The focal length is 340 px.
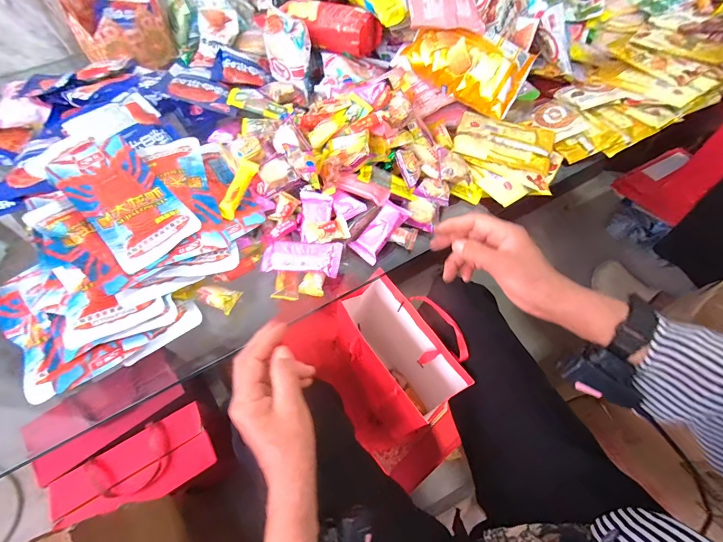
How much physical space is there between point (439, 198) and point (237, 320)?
65.2cm

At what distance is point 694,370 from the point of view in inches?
11.54

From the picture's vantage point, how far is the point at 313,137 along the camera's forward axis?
46.3 cm

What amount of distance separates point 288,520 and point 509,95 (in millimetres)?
588

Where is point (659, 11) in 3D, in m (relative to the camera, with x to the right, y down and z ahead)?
(0.556, -0.485, 0.630)

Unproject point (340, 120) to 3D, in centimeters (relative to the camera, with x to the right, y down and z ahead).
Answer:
(-2.9, -20.7, 46.4)

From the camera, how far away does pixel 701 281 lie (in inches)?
25.74

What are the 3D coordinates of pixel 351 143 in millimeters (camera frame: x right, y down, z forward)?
(-14, -171, 451)

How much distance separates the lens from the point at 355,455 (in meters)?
0.466

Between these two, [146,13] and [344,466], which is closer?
[344,466]

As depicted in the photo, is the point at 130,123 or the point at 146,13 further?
the point at 146,13

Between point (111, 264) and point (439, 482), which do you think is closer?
point (111, 264)

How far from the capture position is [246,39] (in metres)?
0.703

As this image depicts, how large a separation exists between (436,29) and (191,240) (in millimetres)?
448

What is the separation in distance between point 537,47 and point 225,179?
569mm

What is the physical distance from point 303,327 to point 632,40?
792 mm

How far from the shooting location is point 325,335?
2.188 ft

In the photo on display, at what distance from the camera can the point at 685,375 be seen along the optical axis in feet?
0.977

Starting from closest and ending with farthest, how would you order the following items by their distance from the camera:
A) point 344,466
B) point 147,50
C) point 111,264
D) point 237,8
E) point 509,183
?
point 111,264, point 344,466, point 509,183, point 147,50, point 237,8

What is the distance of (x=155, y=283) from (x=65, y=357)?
0.392 ft

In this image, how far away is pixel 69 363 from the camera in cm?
37.2

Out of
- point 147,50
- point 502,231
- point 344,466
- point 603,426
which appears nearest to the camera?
point 502,231

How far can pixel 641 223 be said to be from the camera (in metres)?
0.889
